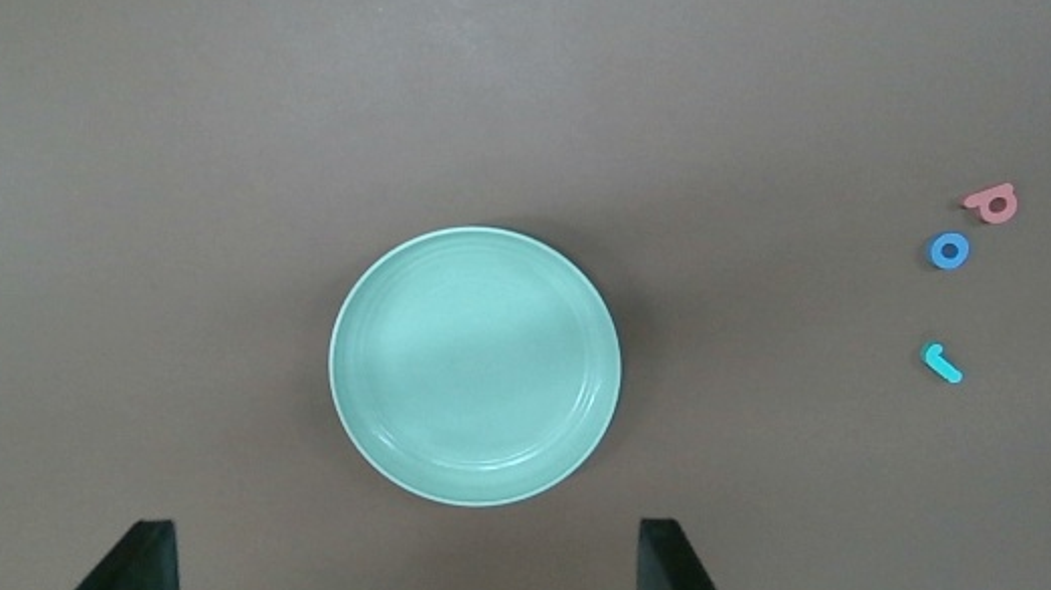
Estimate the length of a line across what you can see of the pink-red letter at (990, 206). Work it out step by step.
Physical size ~ 3.1 cm
Edges: (972, 213), (1018, 197)
Apparent size = sqrt((1018 - 972)**2 + (213 - 197)**2) = 49 px
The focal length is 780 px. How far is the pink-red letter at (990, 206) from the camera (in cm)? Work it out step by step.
Distance from the camera = focal length * physical size / apparent size = 780 * 3.1 / 49 = 49.3 cm
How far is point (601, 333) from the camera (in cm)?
52.8
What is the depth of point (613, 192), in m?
0.53
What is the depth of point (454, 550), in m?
0.58
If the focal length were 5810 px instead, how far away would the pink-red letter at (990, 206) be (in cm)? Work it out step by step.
Distance from the camera = focal length * physical size / apparent size = 5810 * 3.1 / 49 = 367.6 cm
